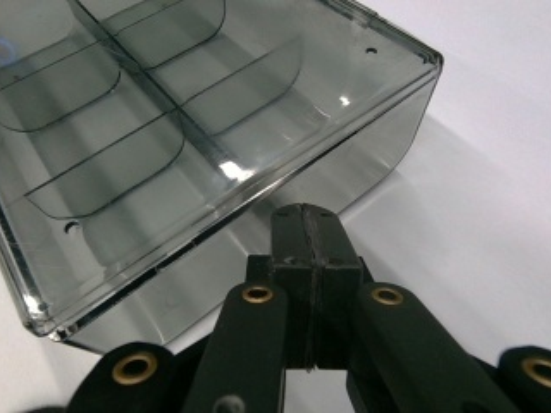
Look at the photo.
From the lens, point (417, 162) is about 5.9 in away.
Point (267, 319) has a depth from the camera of 2.5 in.
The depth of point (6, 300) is 5.1 in.
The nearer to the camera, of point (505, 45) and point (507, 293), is point (507, 293).
